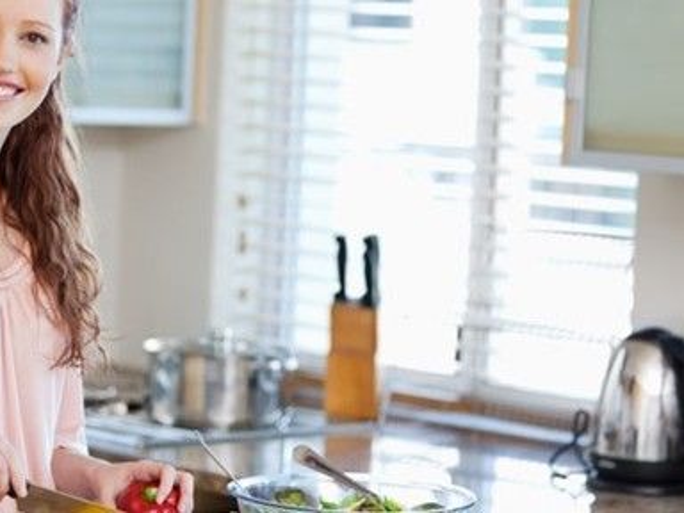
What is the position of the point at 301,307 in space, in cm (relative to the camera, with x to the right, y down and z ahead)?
(-8, 10, 446)

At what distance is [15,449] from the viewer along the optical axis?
2.37m

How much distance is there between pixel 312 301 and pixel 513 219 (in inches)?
21.2

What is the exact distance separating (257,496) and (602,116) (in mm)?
843

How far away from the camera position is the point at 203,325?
4.51 metres

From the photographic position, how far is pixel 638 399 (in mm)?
3562

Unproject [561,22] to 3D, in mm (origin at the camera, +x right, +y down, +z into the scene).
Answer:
(382, -407, 3965)

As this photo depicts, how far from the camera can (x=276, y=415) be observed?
13.5ft

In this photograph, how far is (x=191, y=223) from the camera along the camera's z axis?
4.53 meters

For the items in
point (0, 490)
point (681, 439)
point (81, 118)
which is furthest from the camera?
point (81, 118)

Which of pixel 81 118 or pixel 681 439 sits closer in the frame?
pixel 681 439

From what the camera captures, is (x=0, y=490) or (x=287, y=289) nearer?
(x=0, y=490)

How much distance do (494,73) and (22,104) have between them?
1821 mm

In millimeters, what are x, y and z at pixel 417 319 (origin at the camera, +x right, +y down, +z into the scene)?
(140, 117, 4220)

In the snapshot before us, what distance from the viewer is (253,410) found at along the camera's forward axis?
13.4 ft

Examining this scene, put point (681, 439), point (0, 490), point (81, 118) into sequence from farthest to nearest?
point (81, 118) > point (681, 439) > point (0, 490)

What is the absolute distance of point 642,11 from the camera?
342cm

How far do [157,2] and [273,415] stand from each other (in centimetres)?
84

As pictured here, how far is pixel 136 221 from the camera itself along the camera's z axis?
4639 millimetres

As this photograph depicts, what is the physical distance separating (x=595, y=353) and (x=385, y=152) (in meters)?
0.62

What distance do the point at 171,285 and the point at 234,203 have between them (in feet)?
0.71

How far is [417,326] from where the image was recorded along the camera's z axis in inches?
167

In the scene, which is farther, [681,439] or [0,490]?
[681,439]
